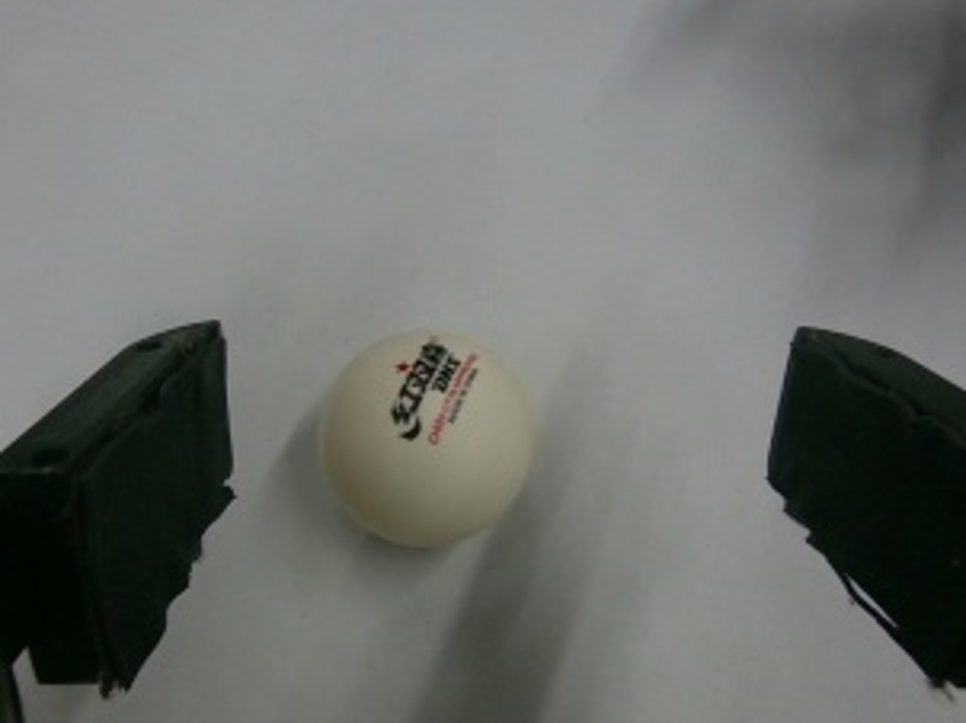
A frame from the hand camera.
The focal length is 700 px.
Give me the width of the white table tennis ball, please. Report lengths in centimeters. Number only.
Answer:
3.8
How far from the camera would you say the white table tennis ball is? Report lengths in centimeters. Number only.
Answer:
11.5
